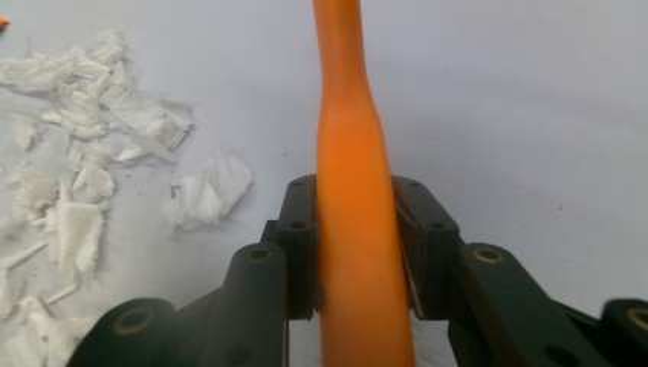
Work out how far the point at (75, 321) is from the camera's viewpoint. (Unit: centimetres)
15.5 centimetres

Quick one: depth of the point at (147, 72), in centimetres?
21.8 centimetres

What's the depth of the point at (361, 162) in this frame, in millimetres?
77 millimetres

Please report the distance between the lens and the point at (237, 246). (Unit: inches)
6.4 inches

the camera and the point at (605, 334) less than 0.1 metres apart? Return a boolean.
true

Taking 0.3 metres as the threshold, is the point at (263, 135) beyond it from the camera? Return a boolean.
false

